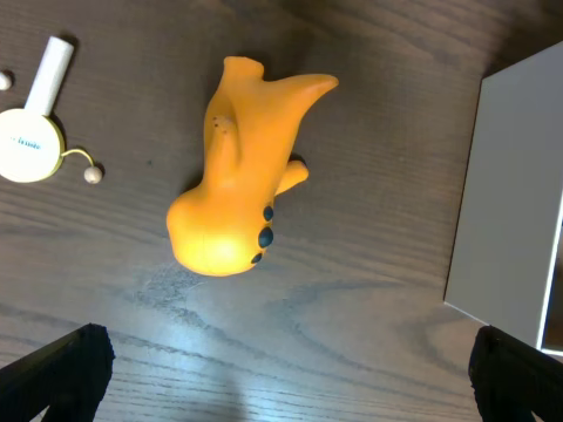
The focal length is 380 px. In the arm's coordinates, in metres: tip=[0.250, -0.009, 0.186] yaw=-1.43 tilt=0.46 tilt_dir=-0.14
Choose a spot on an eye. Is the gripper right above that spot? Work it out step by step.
Eye: pixel (265, 235)
Going straight down, the gripper lands at: (252, 262)
Offset right in the picture ≈ 0.008 m
Offset up in the picture ≈ 0.018 m
Picture right, in the arm's axes = (cos(yaw), sin(yaw)) = (cos(-1.43), sin(-1.43)) = (0.140, -0.990)
Picture up, in the arm's axes = (-sin(yaw), cos(yaw)) = (0.990, 0.140)
Move = offset right * picture right + offset up * picture up = 0.008 * (0.140, -0.990) + 0.018 * (0.990, 0.140) = (0.019, -0.005) m
Target = tip + move = (0.250, -0.009) + (0.019, -0.005) = (0.269, -0.014) m
Length of the move = sqrt(0.019^2 + (-0.005)^2) = 0.01965 m
Lined up (within 0.02 m)? 0.01965 < 0.02, so yes
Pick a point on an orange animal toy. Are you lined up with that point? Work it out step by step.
Orange animal toy: pixel (221, 212)
Going straight down, the gripper lands at: (252, 262)
Offset right in the picture ≈ -0.019 m
Offset up in the picture ≈ 0.031 m
Picture right, in the arm's axes = (cos(yaw), sin(yaw)) = (cos(-1.43), sin(-1.43)) = (0.140, -0.990)
Picture up, in the arm's axes = (-sin(yaw), cos(yaw)) = (0.990, 0.140)
Move = offset right * picture right + offset up * picture up = -0.019 * (0.140, -0.990) + 0.031 * (0.990, 0.140) = (0.028, 0.023) m
Target = tip + move = (0.250, -0.009) + (0.028, 0.023) = (0.278, 0.014) m
Length of the move = sqrt(0.028^2 + 0.023^2) = 0.036 m
Lined up (within 0.02 m)? 0.036 >= 0.02, so no
